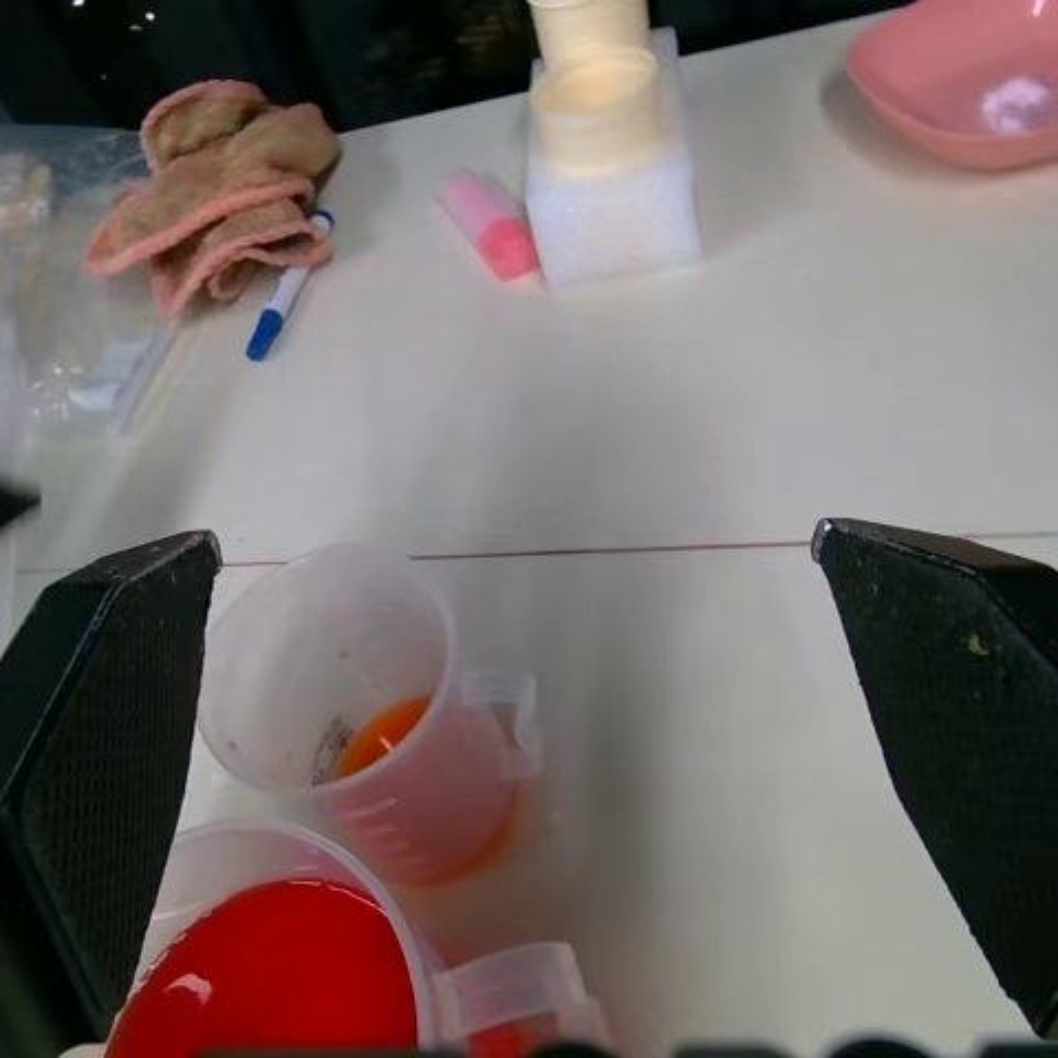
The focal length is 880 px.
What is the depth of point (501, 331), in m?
0.43
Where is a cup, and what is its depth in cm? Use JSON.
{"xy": [342, 638], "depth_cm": 27.3}
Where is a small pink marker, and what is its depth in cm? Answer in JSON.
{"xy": [474, 199], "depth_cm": 48.8}
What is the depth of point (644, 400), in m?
0.37
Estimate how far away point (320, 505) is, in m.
0.40
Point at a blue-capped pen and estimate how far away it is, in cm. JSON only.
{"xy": [274, 318], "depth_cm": 48.2}
